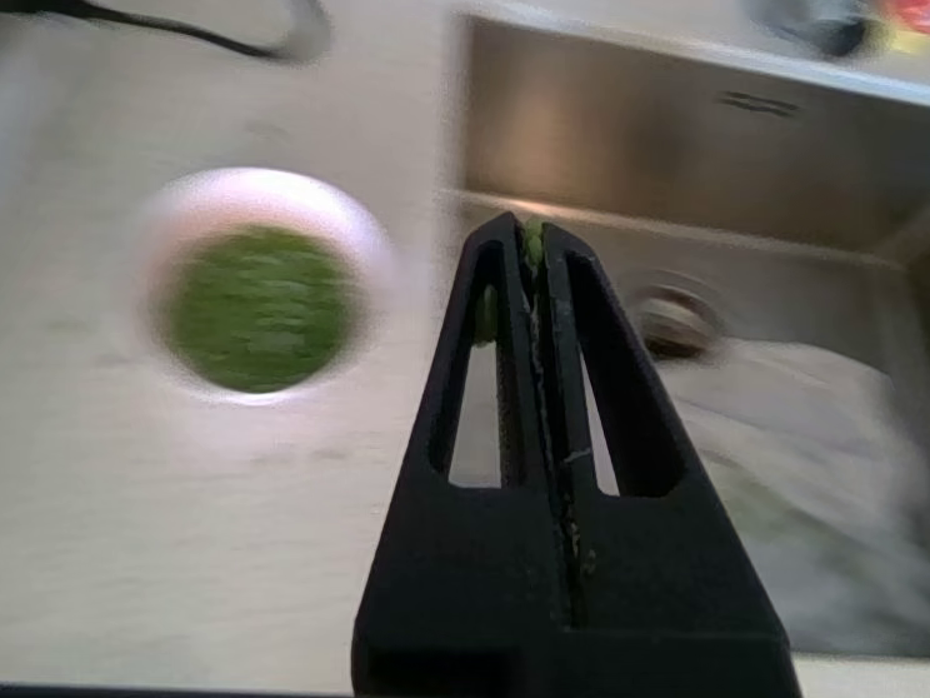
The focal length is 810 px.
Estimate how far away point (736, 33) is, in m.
0.621
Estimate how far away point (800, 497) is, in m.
0.646
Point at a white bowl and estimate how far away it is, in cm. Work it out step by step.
Location: (214, 203)
Edge pixels: (139, 282), (388, 290)
Span in pixels = sqrt((388 - 139)^2 + (290 - 282)^2) = 249 px
True span ≈ 13.3 cm
Depth = focal length * true span / span in pixels = 810 * 13.3 / 249 = 43.3 cm
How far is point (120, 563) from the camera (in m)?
0.369
